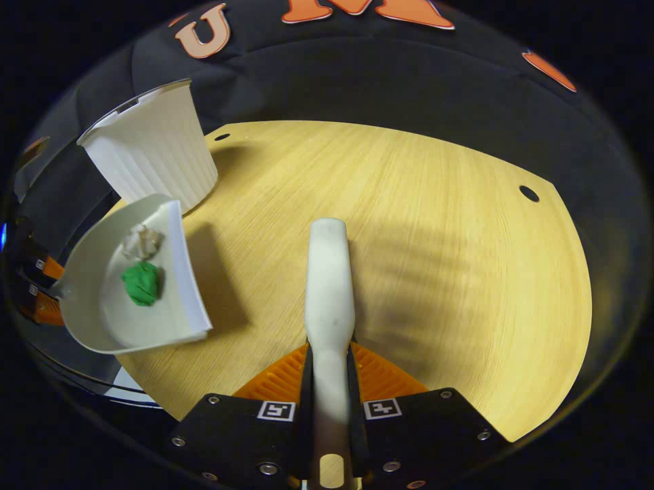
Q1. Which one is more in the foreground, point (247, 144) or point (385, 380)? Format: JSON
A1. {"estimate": "point (385, 380)"}

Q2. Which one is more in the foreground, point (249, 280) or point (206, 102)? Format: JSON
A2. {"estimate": "point (249, 280)"}

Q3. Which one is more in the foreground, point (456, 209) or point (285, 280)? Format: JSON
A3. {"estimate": "point (285, 280)"}

